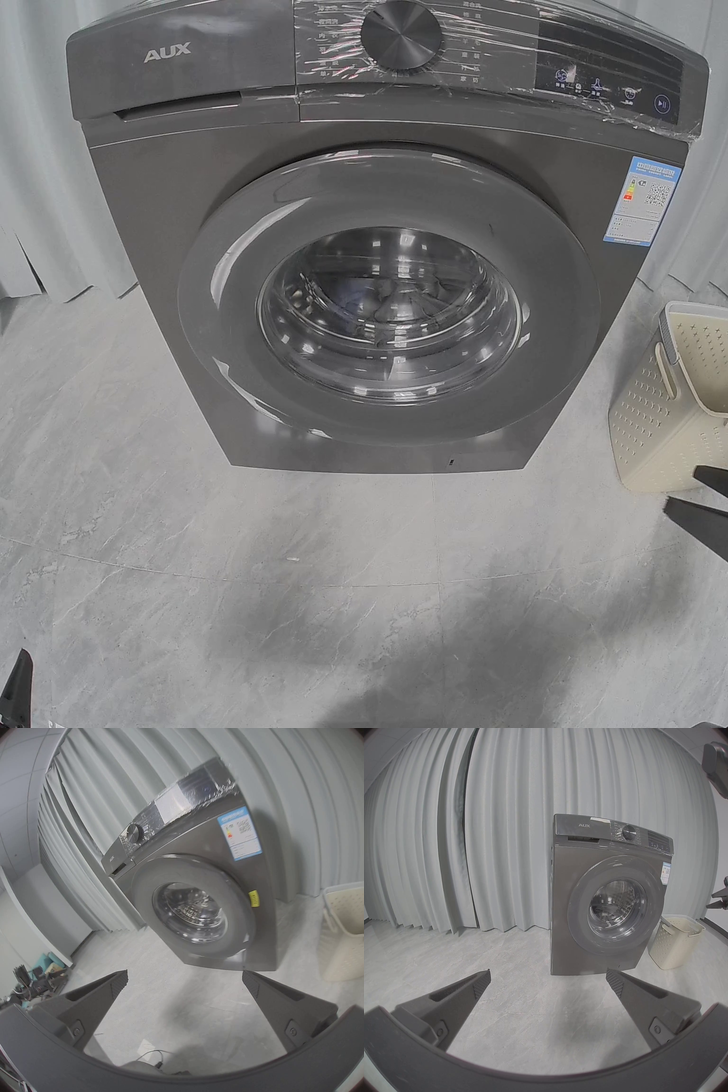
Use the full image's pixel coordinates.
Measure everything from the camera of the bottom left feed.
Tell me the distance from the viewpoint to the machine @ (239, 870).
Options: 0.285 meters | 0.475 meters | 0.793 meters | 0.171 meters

0.285 meters

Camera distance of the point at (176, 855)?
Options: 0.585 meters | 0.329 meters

0.329 meters

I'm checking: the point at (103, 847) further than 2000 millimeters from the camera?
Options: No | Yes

No

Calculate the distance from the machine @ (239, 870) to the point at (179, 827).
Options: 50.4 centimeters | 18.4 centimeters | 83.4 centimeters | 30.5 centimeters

18.4 centimeters

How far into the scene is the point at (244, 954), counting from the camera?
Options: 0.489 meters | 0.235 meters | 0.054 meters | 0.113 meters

0.489 meters

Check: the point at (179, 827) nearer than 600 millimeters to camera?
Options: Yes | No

Yes

